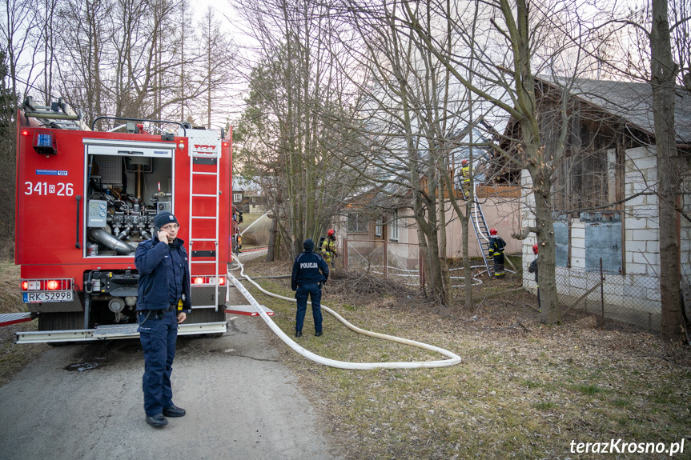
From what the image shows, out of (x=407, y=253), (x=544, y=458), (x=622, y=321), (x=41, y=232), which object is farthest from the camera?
(x=407, y=253)

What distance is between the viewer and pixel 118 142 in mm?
6086

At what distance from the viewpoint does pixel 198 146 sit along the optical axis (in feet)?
21.0

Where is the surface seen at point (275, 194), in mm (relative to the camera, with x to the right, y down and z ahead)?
(-3043, -1556, 19562)

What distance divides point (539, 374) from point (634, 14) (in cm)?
576

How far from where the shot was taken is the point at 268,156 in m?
17.9

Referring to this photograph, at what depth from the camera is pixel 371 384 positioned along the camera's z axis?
206 inches

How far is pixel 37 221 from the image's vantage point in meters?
5.79

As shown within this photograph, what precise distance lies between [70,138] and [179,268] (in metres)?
2.87

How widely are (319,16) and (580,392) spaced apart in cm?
572

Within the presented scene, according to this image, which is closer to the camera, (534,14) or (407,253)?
(534,14)

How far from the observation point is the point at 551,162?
8070mm

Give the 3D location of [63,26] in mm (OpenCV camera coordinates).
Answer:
(-9529, -6903, 15312)

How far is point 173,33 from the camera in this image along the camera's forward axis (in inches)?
734

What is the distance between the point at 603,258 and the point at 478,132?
435cm

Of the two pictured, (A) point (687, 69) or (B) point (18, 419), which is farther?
(A) point (687, 69)

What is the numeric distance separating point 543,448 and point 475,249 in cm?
1765

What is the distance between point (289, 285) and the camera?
14.9 metres

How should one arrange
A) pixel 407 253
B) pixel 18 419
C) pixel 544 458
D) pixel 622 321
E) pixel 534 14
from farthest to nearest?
pixel 407 253
pixel 622 321
pixel 534 14
pixel 18 419
pixel 544 458

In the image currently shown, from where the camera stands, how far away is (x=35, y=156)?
18.9 feet

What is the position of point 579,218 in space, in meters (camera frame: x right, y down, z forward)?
(5.81, -0.30, 11.26)

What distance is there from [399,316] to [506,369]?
417 cm
